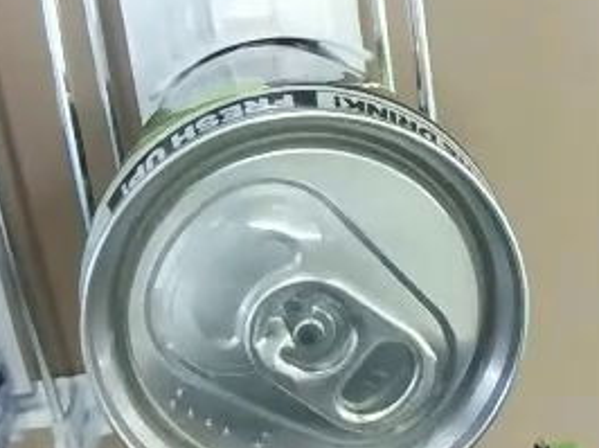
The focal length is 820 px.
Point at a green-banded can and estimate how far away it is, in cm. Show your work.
Pixel: (305, 289)
Edge pixels: (124, 166), (477, 438)
Size in the image = sqrt((477 - 124)**2 + (438 - 166)**2) = 446 px
True size ~ 6.5 cm
Distance = focal length * true size / size in the image = 820 * 6.5 / 446 = 12.0 cm
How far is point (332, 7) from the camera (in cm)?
22.4
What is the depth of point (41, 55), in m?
0.225
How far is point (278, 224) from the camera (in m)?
0.113
